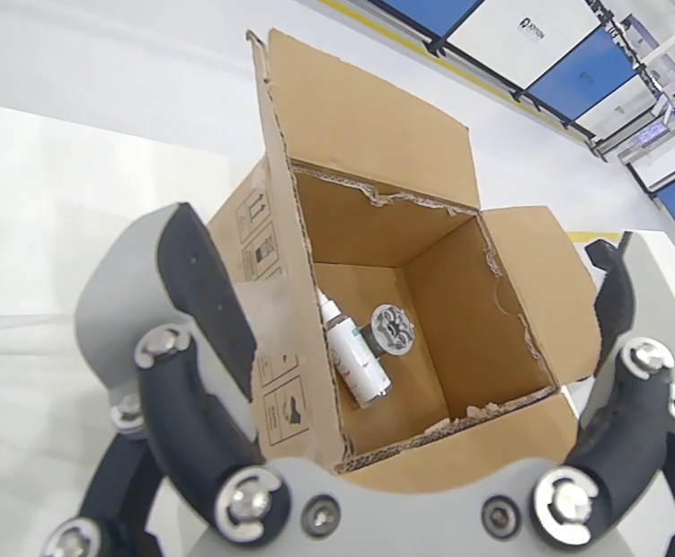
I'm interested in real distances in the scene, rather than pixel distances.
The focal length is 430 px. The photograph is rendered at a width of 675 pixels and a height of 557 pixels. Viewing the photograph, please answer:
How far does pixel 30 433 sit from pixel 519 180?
301.8cm

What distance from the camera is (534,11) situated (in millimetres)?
2779

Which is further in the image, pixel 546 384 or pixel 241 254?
pixel 546 384

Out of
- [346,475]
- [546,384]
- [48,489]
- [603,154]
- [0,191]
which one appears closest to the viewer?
[346,475]

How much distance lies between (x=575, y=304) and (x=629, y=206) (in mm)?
5087

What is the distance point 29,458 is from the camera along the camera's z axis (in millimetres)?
327

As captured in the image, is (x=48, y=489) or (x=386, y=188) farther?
(x=386, y=188)

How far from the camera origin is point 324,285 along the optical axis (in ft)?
1.706

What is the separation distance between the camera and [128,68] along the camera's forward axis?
1295 millimetres

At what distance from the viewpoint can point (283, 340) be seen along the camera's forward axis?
290 mm

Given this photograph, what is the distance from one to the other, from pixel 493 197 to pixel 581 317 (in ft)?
6.930

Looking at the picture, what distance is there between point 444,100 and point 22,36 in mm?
2221

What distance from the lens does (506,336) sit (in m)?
0.488

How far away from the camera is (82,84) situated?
3.891 feet

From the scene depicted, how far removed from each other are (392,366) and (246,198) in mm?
285

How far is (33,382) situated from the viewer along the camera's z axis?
0.346 m

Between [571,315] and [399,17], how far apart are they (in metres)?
2.748

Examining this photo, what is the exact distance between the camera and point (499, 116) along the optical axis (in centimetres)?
319.4

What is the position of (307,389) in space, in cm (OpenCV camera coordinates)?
(-1.6, 6.3, 26.2)

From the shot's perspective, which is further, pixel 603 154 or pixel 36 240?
pixel 603 154

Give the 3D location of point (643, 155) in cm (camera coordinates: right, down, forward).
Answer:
(401.5, -157.7, 493.3)

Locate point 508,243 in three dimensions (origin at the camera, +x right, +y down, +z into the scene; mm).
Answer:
(212, -42, 511)

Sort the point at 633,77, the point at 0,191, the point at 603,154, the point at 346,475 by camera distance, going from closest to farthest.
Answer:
the point at 346,475 < the point at 0,191 < the point at 633,77 < the point at 603,154
